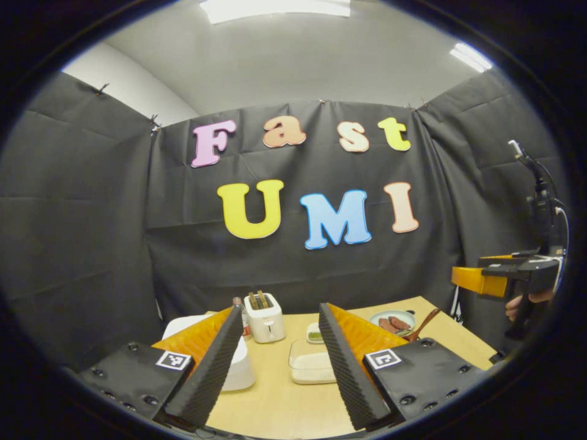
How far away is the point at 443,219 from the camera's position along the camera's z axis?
3.026 feet

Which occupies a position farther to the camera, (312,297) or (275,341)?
(312,297)

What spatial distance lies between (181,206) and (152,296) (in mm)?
654

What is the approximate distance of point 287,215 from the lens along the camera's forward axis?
3.287 ft

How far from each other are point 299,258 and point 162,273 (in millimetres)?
830

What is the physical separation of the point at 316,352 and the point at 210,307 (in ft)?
2.289

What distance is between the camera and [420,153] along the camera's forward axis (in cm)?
98.1

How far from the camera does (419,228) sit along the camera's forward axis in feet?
3.164

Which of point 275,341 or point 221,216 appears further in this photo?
point 221,216

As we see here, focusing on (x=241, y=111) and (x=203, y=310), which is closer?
(x=203, y=310)

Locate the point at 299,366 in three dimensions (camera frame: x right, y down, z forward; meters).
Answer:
(0.032, 0.523, 0.451)

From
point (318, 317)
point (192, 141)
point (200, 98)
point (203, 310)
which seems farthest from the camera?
point (200, 98)

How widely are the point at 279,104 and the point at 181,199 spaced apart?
0.923 metres

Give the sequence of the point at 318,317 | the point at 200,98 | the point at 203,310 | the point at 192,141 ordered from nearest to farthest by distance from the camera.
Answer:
the point at 318,317 < the point at 203,310 < the point at 192,141 < the point at 200,98

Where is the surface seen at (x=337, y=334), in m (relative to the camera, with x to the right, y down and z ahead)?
(0.028, 0.079, 0.098)

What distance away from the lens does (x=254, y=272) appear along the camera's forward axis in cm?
98.7

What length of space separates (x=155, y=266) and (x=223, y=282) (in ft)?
1.547

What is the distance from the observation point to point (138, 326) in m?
0.668

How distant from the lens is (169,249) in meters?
0.970

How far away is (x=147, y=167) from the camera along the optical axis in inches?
39.94

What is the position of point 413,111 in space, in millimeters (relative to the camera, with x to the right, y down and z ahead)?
(860, -863, 971)

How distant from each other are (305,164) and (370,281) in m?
0.813

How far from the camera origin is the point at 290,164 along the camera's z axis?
1017 mm
